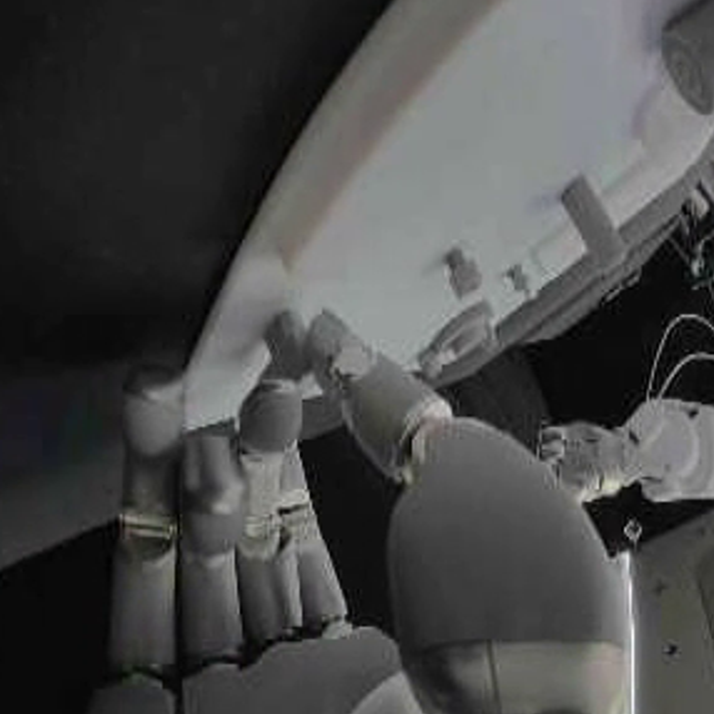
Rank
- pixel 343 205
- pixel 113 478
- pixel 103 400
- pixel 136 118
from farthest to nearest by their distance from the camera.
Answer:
1. pixel 113 478
2. pixel 103 400
3. pixel 343 205
4. pixel 136 118

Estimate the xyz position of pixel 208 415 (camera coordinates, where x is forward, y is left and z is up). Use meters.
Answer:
(0.166, 0.079, -0.023)

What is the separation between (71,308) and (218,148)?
58 mm

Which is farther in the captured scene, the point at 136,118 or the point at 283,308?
the point at 283,308

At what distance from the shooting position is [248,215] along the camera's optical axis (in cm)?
10.3

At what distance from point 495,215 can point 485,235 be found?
0.53 inches

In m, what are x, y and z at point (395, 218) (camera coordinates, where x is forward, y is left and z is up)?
(0.104, -0.012, 0.035)

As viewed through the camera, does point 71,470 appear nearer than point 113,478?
Yes

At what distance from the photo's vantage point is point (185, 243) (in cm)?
9.5

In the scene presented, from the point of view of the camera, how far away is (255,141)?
84 millimetres

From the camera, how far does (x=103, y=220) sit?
71mm

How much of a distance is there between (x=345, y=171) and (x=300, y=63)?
0.083 ft

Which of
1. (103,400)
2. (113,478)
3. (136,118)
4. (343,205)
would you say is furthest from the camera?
(113,478)

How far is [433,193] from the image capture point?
10.3 cm

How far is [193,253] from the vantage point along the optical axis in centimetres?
10.0

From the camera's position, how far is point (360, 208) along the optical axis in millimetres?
92

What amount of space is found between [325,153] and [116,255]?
0.205 ft

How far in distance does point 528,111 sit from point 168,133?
0.10 meters

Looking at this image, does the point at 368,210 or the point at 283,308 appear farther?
the point at 283,308

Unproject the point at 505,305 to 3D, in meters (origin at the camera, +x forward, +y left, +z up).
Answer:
(0.354, -0.164, 0.050)

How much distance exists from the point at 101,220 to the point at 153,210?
0.047 feet

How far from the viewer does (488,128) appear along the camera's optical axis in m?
0.09

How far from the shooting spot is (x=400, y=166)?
0.09 metres
